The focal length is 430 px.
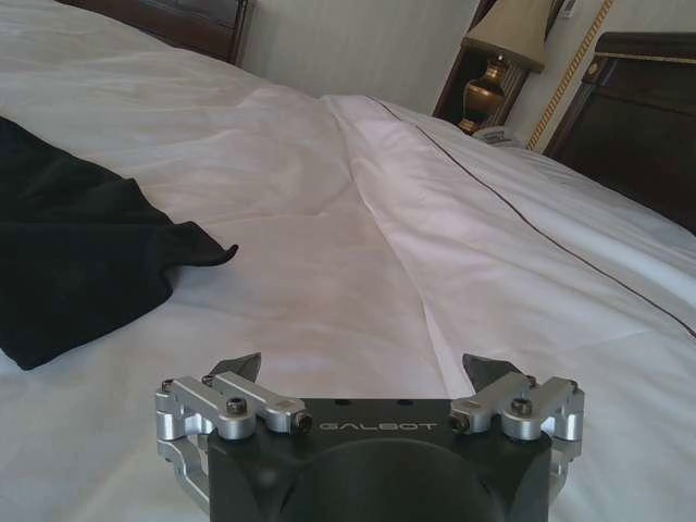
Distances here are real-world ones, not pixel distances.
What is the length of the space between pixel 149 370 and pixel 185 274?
3.73 inches

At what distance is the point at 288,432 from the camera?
0.384 ft

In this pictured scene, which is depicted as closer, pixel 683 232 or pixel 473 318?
pixel 473 318

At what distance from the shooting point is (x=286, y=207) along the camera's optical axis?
0.496m

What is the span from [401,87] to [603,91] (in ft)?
6.383

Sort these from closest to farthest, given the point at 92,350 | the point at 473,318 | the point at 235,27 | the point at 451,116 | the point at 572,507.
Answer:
1. the point at 572,507
2. the point at 92,350
3. the point at 473,318
4. the point at 235,27
5. the point at 451,116

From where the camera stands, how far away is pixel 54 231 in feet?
0.966

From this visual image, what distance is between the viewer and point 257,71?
319.9cm

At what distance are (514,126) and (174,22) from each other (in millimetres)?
2122

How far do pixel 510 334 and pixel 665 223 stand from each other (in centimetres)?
109.4

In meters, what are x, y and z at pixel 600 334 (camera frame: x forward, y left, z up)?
(0.300, -0.183, -0.050)

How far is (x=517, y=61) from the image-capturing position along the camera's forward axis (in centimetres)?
206.8

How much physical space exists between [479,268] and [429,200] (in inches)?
7.87

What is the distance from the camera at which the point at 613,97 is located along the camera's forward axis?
1598mm

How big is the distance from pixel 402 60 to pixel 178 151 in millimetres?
3163

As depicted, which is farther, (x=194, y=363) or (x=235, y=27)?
(x=235, y=27)

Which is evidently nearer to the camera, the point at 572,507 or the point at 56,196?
the point at 572,507

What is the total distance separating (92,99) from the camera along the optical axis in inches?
22.81

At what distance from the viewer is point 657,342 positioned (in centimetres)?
28.7

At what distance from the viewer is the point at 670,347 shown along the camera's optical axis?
0.929ft

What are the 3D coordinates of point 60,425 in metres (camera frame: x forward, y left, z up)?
(0.196, 0.131, -0.075)

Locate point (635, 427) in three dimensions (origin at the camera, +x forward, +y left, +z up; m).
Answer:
(0.239, -0.166, -0.093)

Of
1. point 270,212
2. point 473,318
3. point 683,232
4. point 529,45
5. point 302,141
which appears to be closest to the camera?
point 473,318
